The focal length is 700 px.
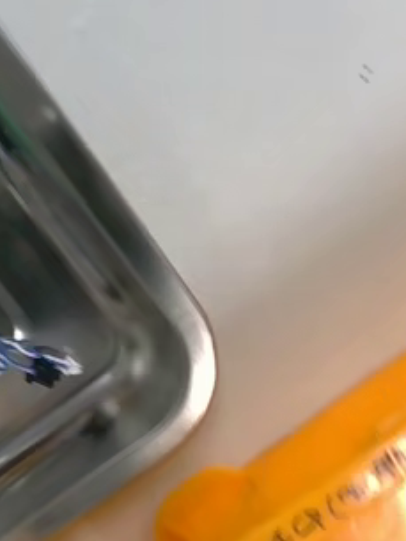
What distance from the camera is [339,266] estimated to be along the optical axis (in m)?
0.28

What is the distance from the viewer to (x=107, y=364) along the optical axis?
0.26 m

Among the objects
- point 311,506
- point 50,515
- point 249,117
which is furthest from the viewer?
point 249,117

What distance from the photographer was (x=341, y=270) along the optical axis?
27.5cm

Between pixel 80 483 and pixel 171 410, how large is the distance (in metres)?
0.04

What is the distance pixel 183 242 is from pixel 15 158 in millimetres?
68

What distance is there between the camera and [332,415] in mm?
275

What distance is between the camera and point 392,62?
266 millimetres

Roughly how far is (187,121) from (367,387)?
123 mm

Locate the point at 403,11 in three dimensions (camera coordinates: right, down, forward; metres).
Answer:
(0.070, -0.091, 0.264)

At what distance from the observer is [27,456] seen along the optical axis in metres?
0.25

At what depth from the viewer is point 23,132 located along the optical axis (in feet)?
0.73

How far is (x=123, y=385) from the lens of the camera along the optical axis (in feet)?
0.84

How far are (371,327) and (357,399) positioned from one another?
0.03 m

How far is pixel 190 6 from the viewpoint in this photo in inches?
9.72

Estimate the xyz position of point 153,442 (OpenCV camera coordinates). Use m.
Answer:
(-0.017, 0.059, 0.239)

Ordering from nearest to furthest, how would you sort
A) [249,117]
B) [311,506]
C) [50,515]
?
[311,506] → [50,515] → [249,117]

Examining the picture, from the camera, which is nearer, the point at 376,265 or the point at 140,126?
the point at 140,126

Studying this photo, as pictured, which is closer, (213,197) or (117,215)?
(117,215)

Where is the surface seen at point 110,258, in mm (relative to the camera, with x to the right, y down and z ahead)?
(-31, -4, 233)

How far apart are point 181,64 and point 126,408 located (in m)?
0.12

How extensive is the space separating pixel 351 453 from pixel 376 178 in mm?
105

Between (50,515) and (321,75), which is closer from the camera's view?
(50,515)
